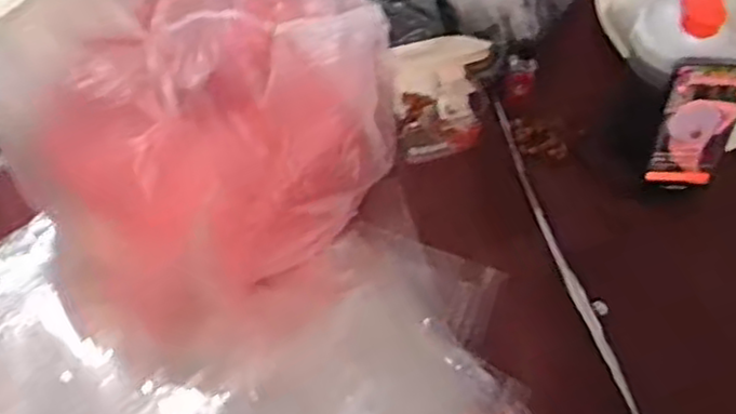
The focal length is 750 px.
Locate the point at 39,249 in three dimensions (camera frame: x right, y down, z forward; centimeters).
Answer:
(-29.1, 3.6, 70.3)

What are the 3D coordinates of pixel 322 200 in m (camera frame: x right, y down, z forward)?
(-0.036, -0.006, 0.618)

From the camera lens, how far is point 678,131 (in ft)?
2.29

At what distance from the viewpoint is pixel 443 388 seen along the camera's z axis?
0.59 metres

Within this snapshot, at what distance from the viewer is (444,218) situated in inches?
28.08

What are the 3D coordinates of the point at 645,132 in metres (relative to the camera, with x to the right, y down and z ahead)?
(0.309, -0.082, 0.805)

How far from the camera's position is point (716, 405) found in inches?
24.65

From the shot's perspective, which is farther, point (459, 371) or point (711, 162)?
point (711, 162)

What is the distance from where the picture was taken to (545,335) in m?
0.64

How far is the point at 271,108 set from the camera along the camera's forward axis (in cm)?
60.3

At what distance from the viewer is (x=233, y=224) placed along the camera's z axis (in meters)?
0.60

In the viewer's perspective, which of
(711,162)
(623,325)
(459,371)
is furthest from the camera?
(711,162)

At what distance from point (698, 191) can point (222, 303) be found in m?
0.48

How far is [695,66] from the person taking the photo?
649mm

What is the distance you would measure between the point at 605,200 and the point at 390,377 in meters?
0.31

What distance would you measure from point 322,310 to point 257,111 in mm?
172

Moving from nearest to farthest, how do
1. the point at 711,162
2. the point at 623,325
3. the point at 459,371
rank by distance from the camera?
the point at 459,371 < the point at 623,325 < the point at 711,162

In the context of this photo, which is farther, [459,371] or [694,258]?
[694,258]

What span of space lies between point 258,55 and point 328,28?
62 mm

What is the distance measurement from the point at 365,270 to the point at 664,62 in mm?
333

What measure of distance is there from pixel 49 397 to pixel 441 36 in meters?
0.49

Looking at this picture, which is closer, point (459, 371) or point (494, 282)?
point (459, 371)

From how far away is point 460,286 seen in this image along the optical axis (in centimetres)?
67.0
